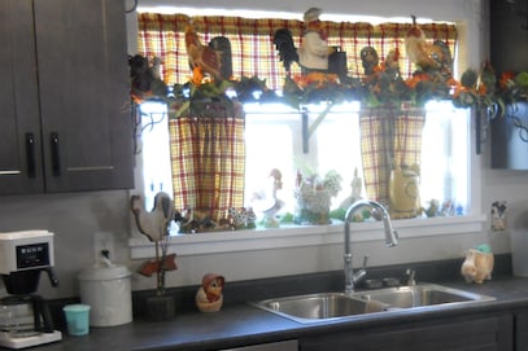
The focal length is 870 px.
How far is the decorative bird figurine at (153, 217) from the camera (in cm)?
308.4
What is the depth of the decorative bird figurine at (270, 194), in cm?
352.7
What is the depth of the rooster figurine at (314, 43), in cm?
336.3
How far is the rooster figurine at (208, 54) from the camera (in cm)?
315.0
